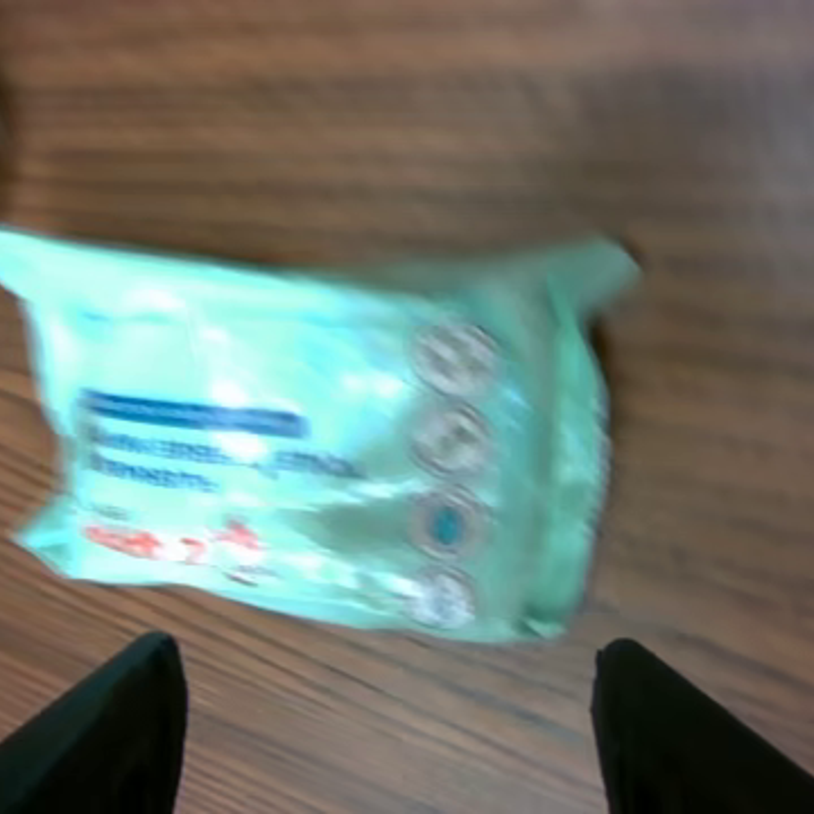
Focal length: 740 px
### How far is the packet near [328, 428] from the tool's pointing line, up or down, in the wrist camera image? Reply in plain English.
In the gripper frame, the vertical correction needed to align with the packet near [328, 428] is 1.2 centimeters up.

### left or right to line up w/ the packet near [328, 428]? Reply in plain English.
With respect to the fingers, the packet near [328, 428] is located on the left.

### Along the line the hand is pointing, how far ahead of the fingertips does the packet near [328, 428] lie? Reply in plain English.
Only counting the approach direction, the packet near [328, 428] is forward of the fingertip plane by 4.7 centimeters.

